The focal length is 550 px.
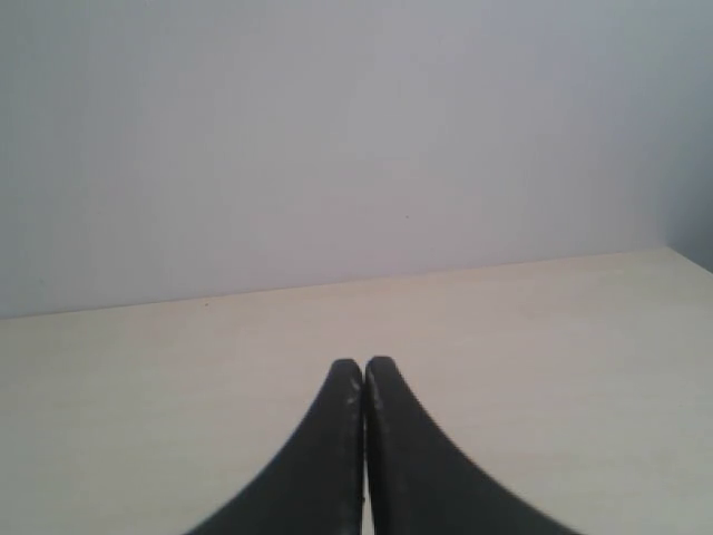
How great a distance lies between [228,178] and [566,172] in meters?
0.40

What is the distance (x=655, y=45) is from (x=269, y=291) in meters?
0.53

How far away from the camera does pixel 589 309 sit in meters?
0.59

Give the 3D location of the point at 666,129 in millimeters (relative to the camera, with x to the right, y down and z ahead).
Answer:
(362, -136, 643)

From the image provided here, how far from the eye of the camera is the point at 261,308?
0.66m

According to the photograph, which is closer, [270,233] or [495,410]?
[495,410]

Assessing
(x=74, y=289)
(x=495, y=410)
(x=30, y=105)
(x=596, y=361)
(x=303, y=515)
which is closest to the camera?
(x=303, y=515)

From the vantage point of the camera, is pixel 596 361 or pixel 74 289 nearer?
pixel 596 361

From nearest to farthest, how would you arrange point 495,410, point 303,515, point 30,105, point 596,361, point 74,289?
point 303,515, point 495,410, point 596,361, point 30,105, point 74,289

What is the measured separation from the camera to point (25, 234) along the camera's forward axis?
25.81 inches

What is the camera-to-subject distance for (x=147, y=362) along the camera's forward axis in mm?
567

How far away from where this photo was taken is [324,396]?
0.324 ft

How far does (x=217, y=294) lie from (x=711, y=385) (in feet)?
1.76

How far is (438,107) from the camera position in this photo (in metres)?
0.62

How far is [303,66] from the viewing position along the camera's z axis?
1.933 ft

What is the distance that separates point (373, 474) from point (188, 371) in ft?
1.58

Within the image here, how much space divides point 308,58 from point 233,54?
0.256ft

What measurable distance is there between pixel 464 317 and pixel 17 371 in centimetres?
46.9

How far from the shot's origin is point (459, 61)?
1.955 feet

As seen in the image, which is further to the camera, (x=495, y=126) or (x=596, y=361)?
(x=495, y=126)

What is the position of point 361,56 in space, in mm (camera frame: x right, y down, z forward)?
(7, -203, 587)

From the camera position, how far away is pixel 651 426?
1.393 ft

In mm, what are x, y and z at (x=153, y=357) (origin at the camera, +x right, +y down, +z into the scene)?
(-211, 115, 577)
